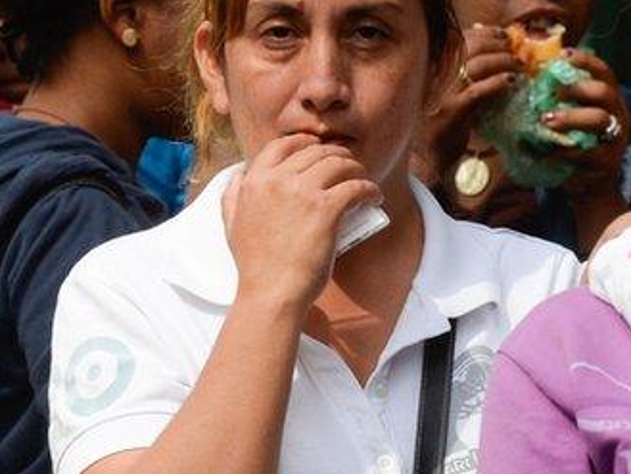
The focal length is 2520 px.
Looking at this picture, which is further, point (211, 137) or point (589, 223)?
point (589, 223)

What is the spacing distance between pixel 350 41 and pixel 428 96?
0.58ft

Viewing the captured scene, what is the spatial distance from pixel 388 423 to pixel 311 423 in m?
0.09

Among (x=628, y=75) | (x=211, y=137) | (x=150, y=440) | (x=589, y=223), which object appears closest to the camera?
(x=150, y=440)

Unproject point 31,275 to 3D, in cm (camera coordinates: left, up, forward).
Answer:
(36, -5, 320)

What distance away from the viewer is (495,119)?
3.72 meters

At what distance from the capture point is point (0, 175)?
3283mm

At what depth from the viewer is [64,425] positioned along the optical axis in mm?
2796

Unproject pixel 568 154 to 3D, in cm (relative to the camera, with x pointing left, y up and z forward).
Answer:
(-37, 12, 369)

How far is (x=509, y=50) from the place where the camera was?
12.4 feet

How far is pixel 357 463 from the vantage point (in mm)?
2752

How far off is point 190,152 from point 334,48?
4.24 feet

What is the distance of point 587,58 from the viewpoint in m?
3.72

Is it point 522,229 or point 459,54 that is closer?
point 459,54

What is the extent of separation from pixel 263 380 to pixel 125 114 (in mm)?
1011

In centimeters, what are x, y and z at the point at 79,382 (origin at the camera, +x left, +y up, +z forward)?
(26, -16, 279)

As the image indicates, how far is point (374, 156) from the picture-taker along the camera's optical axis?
2971mm

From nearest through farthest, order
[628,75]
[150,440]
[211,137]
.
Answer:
[150,440], [211,137], [628,75]

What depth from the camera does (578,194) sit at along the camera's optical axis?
3827 millimetres

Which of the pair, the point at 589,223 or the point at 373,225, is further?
the point at 589,223

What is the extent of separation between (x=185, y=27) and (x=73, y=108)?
0.77 ft

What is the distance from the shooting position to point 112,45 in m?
3.57

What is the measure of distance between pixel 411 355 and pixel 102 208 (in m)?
0.56
